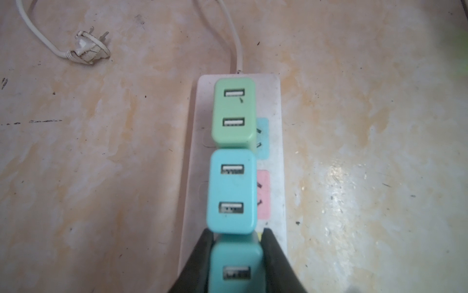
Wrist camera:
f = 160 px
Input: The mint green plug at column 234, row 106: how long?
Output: About 4.0 cm.
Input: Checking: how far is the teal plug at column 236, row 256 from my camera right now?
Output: The teal plug at column 236, row 256 sits about 7.2 cm away.
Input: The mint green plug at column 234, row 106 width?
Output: Close to 2.4 cm.
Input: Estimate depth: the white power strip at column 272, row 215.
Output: I'd estimate 12.2 cm.
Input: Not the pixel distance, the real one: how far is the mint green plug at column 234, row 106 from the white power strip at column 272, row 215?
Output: ~8.0 cm
